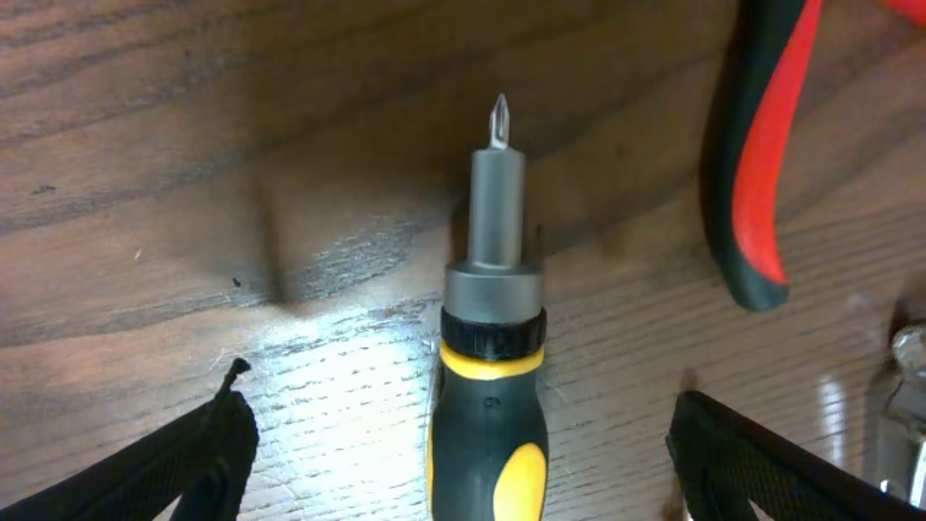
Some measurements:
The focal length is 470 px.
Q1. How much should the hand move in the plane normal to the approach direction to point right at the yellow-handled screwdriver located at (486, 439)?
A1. 0.6 cm to the right, 0.8 cm down

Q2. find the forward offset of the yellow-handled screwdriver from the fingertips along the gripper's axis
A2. around 0.5 cm

